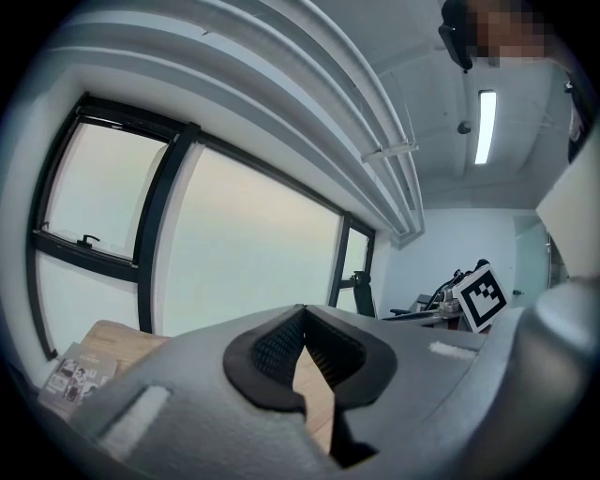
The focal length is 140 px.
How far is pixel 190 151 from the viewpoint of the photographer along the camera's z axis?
64.3 centimetres

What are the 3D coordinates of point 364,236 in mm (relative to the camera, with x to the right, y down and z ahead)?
(975, -28, 2107)

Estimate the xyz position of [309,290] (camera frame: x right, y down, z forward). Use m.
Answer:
(0.083, 0.532, 1.405)

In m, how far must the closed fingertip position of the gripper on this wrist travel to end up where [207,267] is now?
0.92

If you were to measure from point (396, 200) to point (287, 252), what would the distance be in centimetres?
142.4

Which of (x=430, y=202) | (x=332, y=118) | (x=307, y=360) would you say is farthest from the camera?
(x=430, y=202)

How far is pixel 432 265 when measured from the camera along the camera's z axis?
2217 millimetres

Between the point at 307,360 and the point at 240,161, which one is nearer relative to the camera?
the point at 307,360

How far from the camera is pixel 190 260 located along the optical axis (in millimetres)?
724

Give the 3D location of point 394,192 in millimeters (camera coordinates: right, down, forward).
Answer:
(1004, -499, 1343)

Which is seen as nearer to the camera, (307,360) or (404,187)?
(307,360)

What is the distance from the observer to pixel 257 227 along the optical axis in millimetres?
1012

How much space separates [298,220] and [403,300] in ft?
9.27

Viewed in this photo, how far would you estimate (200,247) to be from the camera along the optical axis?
0.76 m

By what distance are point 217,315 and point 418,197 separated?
216.6 cm

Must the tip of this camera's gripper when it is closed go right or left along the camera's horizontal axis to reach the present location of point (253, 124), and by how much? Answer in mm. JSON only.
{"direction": "left", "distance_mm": 258}

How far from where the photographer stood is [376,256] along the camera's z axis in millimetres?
2186

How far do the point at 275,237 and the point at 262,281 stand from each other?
0.36 m

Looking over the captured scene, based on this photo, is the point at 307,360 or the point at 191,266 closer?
the point at 307,360

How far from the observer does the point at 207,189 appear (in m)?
0.77

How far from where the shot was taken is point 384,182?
3.961 feet

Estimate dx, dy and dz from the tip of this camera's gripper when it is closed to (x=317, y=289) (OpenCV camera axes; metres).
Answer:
(0.161, 0.498, 1.372)

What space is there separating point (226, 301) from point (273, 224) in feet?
2.18

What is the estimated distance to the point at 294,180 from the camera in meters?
1.14

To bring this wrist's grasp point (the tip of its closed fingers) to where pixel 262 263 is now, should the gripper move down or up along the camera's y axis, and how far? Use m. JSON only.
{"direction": "down", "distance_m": 0.141}

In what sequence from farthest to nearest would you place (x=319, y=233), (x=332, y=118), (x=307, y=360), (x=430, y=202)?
(x=430, y=202) → (x=319, y=233) → (x=332, y=118) → (x=307, y=360)

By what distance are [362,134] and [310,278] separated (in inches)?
51.23
